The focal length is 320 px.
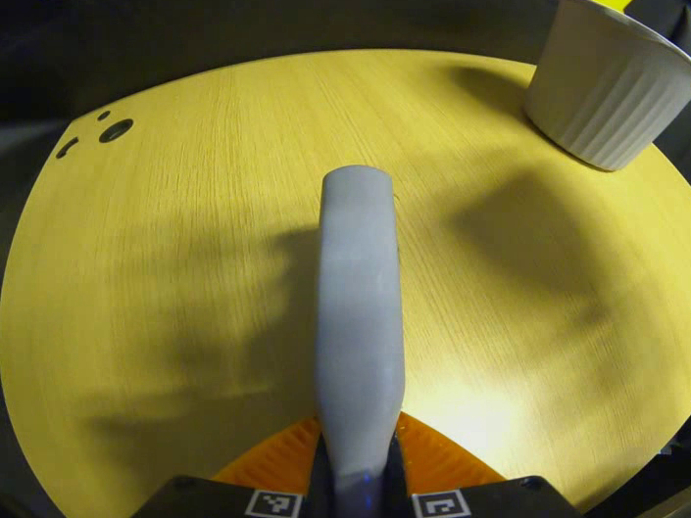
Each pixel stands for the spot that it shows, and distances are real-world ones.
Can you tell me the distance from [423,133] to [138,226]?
0.875 ft

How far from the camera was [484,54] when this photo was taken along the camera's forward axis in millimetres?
402

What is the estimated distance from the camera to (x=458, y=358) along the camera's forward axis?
6.99 inches

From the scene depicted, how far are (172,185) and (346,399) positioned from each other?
0.23m

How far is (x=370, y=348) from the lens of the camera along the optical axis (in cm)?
10.5

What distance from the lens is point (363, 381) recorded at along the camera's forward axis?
99 mm

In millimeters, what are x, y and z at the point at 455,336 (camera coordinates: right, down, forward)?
(69, 56, 184)

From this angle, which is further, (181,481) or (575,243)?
(575,243)

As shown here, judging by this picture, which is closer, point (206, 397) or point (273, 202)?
point (206, 397)

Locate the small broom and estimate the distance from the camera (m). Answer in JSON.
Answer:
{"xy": [359, 306], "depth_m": 0.112}

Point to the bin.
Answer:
(611, 91)

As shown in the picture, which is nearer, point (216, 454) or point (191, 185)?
point (216, 454)

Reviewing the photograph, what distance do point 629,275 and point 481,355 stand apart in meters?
0.20

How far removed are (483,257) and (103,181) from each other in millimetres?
356

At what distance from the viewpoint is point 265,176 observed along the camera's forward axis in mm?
235

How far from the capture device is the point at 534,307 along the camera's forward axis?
195 mm

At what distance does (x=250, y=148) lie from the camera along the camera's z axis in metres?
0.25

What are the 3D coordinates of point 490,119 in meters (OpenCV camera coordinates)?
(0.159, -0.178, 0.292)

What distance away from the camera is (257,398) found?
0.16 meters
